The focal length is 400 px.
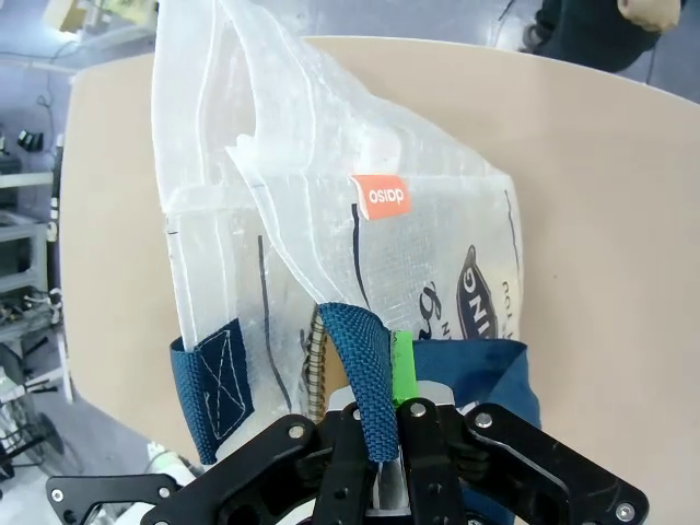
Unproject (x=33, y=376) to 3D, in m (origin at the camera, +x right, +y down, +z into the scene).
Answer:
(-2.343, 0.783, 2.173)

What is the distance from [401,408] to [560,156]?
0.321 m

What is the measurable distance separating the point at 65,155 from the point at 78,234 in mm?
138

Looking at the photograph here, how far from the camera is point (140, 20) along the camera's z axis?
1.286m

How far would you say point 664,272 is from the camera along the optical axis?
0.307 metres

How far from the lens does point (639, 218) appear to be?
0.309m

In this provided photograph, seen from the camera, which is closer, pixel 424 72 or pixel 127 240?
pixel 424 72

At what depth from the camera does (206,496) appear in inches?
3.10

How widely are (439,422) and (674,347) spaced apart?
1.272 feet

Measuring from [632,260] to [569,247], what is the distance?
0.071 meters

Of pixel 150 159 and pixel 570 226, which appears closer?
pixel 570 226

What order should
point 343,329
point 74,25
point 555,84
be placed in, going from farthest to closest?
1. point 74,25
2. point 555,84
3. point 343,329

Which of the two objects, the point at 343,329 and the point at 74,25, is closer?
the point at 343,329

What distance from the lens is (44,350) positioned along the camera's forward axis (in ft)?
6.864

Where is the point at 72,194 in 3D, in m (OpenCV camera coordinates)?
(-0.450, -0.124, 0.522)

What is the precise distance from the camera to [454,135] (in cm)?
35.2

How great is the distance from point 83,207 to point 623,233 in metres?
0.713

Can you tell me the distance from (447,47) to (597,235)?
232 mm

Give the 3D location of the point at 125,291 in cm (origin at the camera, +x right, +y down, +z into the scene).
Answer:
(-32.9, 3.0, 51.3)

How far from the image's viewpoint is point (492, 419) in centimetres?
9.5

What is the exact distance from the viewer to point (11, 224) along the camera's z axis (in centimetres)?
163.7

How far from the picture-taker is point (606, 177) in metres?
0.314

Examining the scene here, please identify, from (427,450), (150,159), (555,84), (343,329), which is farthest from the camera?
(150,159)
